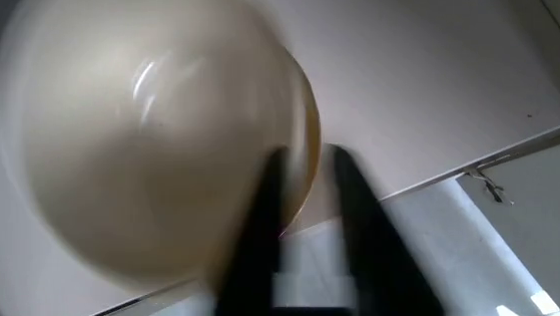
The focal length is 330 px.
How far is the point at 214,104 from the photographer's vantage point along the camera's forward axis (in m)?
0.167

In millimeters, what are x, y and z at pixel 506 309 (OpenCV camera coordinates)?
(347, 232, 491)

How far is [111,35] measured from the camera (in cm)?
15.5

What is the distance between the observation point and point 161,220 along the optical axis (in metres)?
0.168

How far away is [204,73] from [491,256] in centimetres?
52.5

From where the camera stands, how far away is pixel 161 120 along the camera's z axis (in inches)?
6.73

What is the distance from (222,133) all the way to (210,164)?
1.6cm

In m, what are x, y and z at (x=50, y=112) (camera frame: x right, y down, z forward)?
(-0.109, -0.021, 0.157)

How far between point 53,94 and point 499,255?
58.1 centimetres

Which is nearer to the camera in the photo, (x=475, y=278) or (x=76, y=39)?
(x=76, y=39)

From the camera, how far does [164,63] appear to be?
16.6cm

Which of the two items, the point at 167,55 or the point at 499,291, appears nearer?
the point at 167,55

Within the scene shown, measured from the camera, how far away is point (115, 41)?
15.7 centimetres

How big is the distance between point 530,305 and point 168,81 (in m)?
0.588

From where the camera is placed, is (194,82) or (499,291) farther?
(499,291)

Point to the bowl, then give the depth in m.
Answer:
(145,141), 0.173 m

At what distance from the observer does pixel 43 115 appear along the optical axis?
0.156 metres

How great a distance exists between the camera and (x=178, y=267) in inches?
6.01
